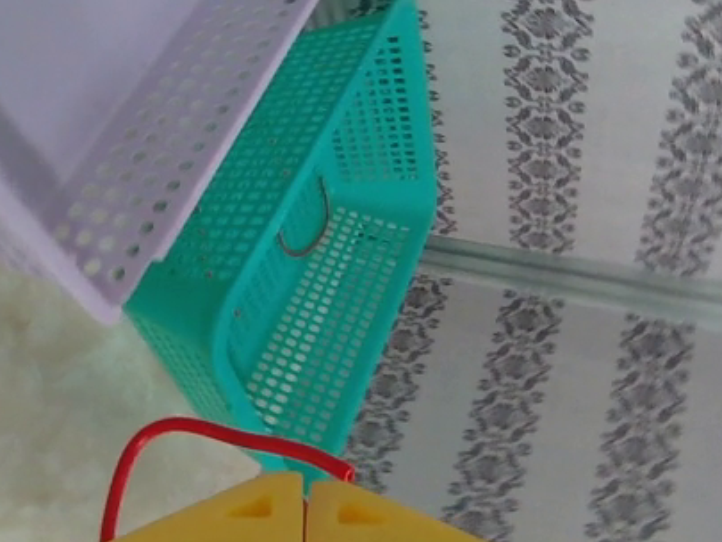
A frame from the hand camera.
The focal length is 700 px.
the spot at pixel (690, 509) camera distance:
691 mm
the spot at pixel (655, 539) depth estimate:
682 mm
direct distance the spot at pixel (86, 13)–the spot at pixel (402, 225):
404 mm
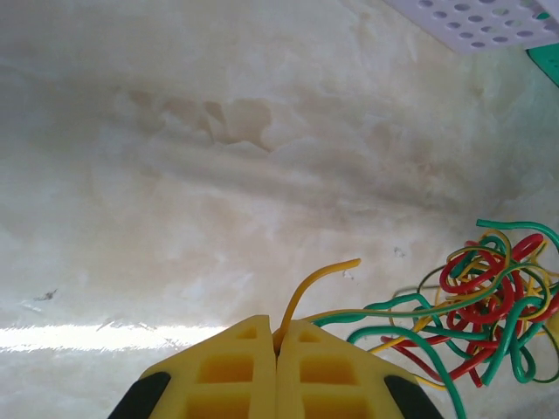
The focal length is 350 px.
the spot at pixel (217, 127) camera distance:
183 mm
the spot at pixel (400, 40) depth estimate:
237 mm
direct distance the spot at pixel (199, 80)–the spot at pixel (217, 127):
25 mm
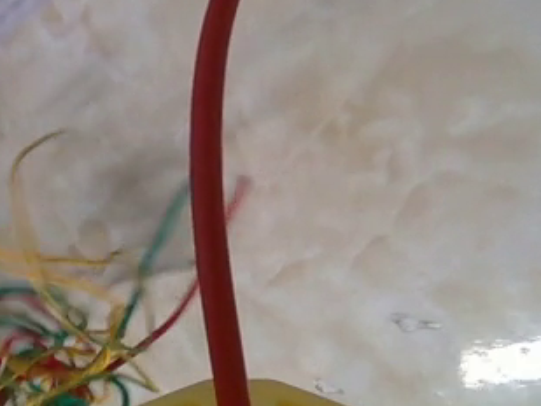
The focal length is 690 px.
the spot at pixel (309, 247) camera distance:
244 mm
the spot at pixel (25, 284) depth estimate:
376 mm
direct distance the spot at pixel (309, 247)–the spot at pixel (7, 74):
172 mm
